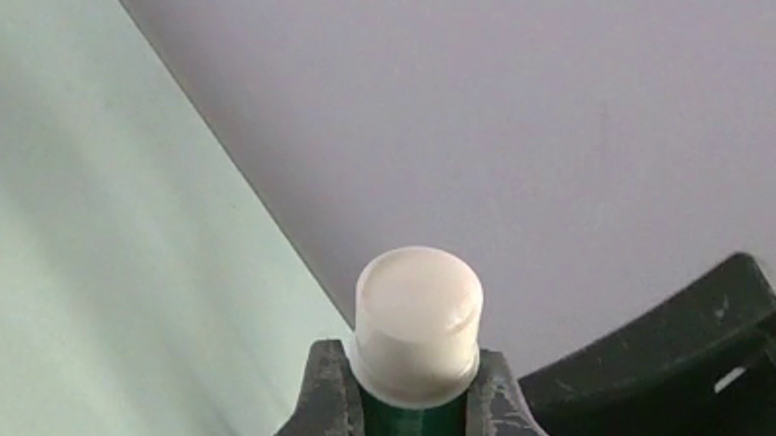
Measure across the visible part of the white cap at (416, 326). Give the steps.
Physical span ~ 1.6 cm
Opposite edges: (356, 323), (476, 330)
Span in the image = sqrt((476 - 356)**2 + (330 - 323)**2) = 120 px
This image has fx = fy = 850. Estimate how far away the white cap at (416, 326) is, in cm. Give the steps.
Depth = focal length * physical span / span in the image = 850 * 1.6 / 120 = 11.3 cm
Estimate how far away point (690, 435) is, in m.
0.213
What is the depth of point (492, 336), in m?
0.864
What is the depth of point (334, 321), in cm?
80.6
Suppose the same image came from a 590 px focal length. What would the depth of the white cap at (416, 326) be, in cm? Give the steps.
Depth = focal length * physical span / span in the image = 590 * 1.6 / 120 = 7.9 cm
